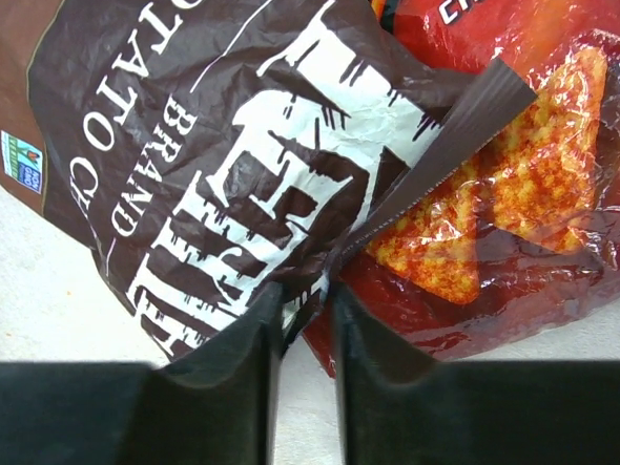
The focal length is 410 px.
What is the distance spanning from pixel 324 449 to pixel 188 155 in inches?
5.83

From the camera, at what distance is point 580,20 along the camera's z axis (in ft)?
0.36

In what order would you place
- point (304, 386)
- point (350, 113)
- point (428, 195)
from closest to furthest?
1. point (350, 113)
2. point (428, 195)
3. point (304, 386)

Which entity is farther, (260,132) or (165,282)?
(165,282)

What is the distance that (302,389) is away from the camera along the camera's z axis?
0.616 feet

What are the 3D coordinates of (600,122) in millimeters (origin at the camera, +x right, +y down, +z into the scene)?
(78, -30, 111)

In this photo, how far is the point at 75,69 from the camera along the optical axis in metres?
0.13

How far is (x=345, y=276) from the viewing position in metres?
0.15

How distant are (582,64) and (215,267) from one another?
124mm

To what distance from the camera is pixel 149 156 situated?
0.421 ft

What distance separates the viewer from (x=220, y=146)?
12.1 centimetres

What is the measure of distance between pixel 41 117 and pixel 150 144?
5.1 cm

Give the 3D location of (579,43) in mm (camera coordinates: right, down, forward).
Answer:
(73, -51, 111)

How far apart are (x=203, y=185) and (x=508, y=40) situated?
0.327 ft

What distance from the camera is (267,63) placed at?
0.11 meters

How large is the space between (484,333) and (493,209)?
1.71 inches

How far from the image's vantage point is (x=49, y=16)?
13.4cm

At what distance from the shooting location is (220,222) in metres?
0.13

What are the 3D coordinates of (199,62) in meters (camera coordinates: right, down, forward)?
(-0.031, -0.047, 0.116)

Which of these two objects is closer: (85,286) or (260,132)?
(260,132)

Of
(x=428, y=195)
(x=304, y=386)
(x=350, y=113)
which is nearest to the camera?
(x=350, y=113)

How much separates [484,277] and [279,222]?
6.8cm

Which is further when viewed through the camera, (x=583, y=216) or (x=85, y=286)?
(x=85, y=286)
